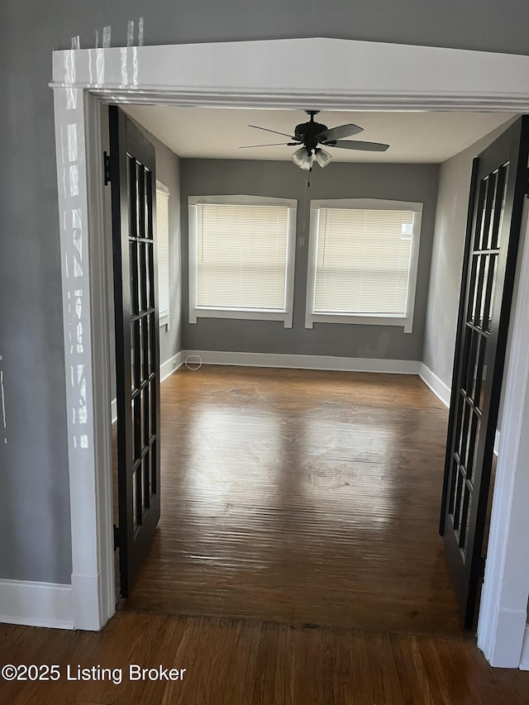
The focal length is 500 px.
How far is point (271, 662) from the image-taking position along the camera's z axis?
193cm

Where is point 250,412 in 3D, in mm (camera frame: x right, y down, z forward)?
(-148, 610, 5102)

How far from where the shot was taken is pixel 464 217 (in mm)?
5258

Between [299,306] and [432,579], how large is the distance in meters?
4.66

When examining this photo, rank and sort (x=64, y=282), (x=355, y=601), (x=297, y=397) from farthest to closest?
(x=297, y=397)
(x=355, y=601)
(x=64, y=282)

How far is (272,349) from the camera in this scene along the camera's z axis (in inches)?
273

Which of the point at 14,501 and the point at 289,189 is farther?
the point at 289,189

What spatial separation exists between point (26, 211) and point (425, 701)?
7.44ft

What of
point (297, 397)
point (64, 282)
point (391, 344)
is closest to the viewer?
point (64, 282)

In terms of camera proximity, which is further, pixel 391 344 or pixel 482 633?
pixel 391 344

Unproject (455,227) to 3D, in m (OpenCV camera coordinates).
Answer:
(2.13, -1.39, 5.54)

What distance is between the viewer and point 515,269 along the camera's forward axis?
1.82 metres

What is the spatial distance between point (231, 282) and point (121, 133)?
4912 millimetres

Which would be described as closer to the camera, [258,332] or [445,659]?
[445,659]

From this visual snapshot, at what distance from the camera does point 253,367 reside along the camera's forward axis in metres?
6.94

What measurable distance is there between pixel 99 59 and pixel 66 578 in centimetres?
196

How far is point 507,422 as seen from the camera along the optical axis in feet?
6.02

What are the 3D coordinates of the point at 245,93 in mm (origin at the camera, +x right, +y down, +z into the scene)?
(-62, -865, 1664)

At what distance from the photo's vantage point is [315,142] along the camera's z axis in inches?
159

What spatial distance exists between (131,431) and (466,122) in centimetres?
395

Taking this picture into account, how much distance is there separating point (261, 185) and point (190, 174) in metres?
0.95

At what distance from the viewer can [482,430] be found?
6.64ft

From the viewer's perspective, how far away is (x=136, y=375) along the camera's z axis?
2279 millimetres
